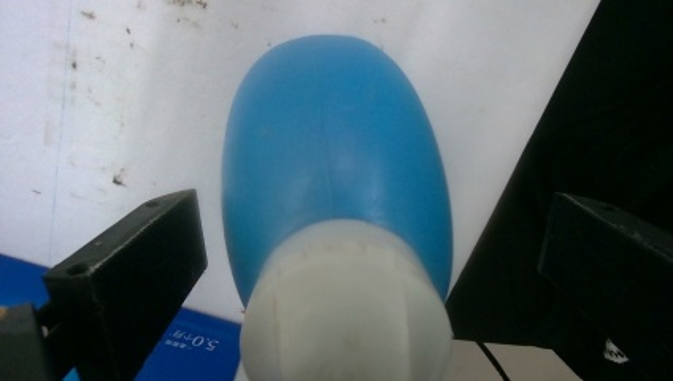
**how far the spot at pixel (305, 191) from the spot at pixel (376, 111)
(in centimeters) Roughly is fine.**
2

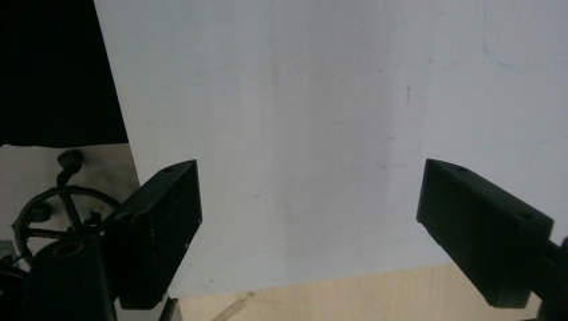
**how far the spot at pixel (319, 167) from the spot at pixel (231, 276)
(in centimeters) Roughly is fine.**
14

